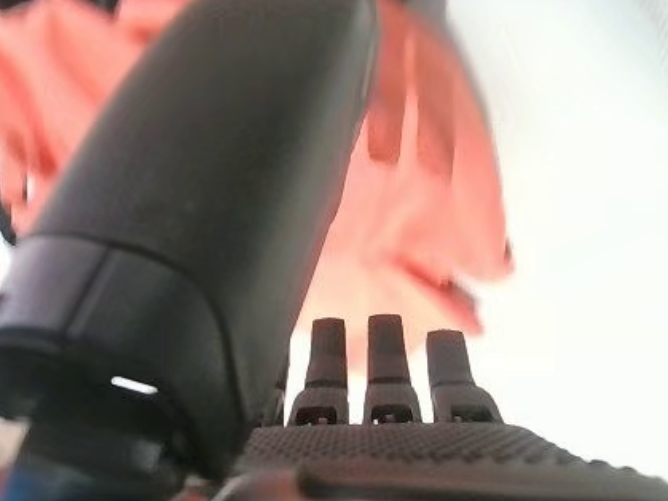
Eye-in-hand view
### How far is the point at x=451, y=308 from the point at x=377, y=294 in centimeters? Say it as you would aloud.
Four centimetres

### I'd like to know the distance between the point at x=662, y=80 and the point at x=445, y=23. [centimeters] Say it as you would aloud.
Nine centimetres

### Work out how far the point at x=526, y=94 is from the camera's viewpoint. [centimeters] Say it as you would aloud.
Twenty-two centimetres

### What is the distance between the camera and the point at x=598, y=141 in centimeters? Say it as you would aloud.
Twenty-two centimetres

